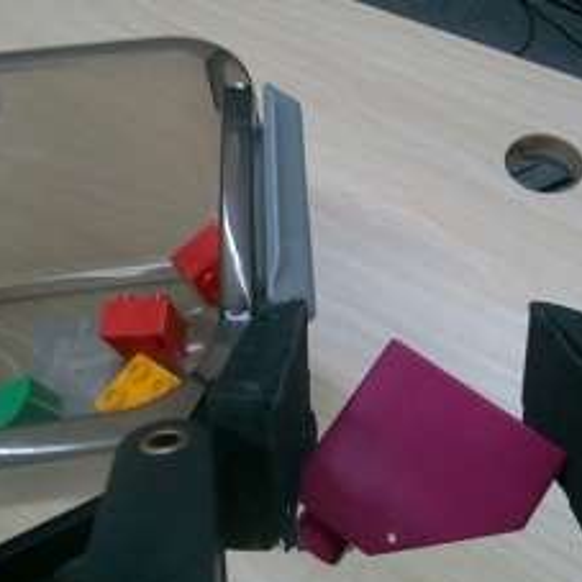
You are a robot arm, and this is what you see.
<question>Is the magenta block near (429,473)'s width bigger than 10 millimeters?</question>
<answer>Yes</answer>
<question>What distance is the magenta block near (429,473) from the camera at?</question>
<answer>The camera is 8.6 centimeters from the magenta block near (429,473).</answer>
